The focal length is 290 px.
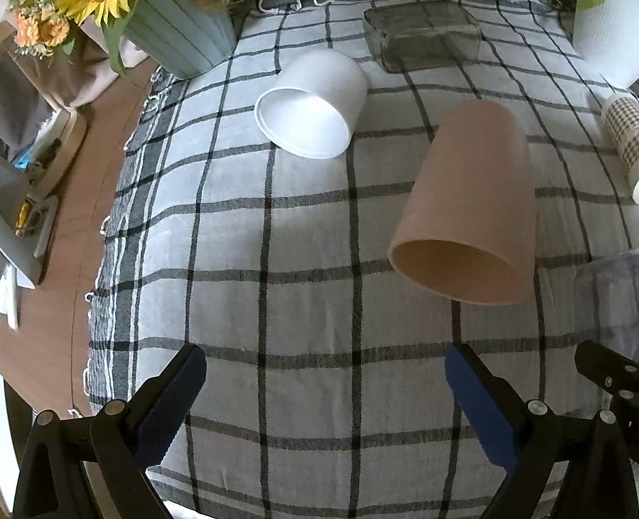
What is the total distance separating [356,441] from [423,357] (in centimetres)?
6.5

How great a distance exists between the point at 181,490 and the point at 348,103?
304mm

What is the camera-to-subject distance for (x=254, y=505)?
145 millimetres

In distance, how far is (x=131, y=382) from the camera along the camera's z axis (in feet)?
0.620

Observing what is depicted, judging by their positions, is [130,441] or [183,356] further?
[183,356]

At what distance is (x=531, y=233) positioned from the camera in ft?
0.364

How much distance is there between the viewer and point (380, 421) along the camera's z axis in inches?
5.87

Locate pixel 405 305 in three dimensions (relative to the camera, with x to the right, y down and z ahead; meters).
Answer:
(0.051, 0.027, 0.166)

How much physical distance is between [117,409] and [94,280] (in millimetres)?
247

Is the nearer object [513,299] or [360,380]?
[513,299]

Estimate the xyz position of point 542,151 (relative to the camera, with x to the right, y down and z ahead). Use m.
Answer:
(0.179, -0.089, 0.173)

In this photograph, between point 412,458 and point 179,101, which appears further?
point 179,101

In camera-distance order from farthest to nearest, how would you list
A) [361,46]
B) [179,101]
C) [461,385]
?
[179,101] > [361,46] > [461,385]

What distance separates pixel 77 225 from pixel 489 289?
42.3 cm

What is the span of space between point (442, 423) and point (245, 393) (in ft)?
0.407

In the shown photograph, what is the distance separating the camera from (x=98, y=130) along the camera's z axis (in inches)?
13.05

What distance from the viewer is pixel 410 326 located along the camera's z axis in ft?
0.532

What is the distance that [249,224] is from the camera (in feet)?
0.667

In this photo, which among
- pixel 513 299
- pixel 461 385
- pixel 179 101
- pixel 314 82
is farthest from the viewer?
pixel 179 101

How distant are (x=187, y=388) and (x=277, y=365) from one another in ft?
0.289

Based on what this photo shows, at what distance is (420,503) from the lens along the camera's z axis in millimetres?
126

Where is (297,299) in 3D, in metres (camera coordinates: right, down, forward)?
(-0.014, 0.025, 0.181)

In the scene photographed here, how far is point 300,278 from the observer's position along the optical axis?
18.4 centimetres
